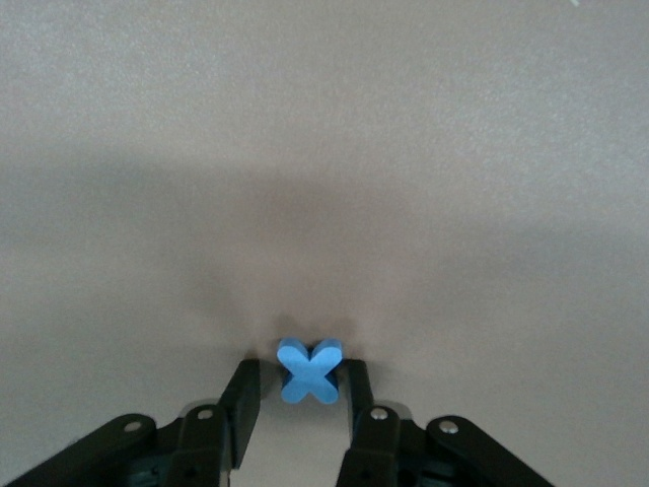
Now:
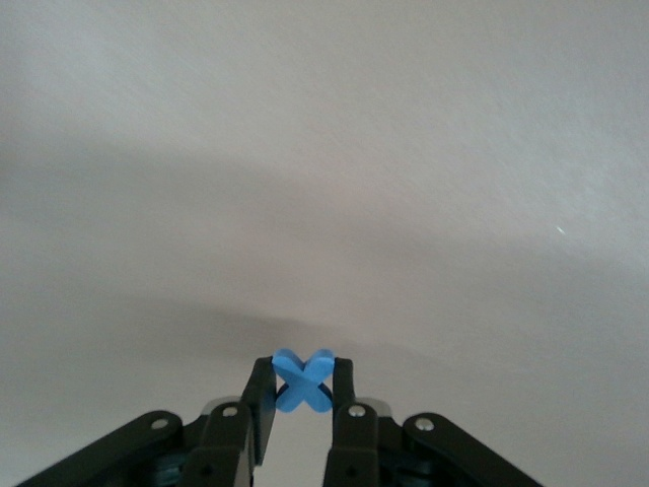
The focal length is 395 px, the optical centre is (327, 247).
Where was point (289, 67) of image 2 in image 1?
out of view
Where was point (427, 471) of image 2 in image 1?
on the gripper
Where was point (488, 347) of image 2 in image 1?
[479, 194]
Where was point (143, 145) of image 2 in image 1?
out of view
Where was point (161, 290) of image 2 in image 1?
[3, 143]
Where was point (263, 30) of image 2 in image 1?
out of view
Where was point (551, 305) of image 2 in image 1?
[566, 123]
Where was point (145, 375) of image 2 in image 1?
[2, 273]
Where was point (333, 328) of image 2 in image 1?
[253, 180]
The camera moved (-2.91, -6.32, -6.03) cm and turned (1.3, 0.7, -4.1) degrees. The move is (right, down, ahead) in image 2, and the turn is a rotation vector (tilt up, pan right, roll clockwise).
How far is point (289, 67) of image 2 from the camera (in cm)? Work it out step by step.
In image 1: out of view, so can't triangulate
Depth ≈ 17.6 cm
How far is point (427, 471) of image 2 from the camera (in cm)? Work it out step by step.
In image 1: it moves with the camera, so can't triangulate
Depth ≈ 10.4 cm
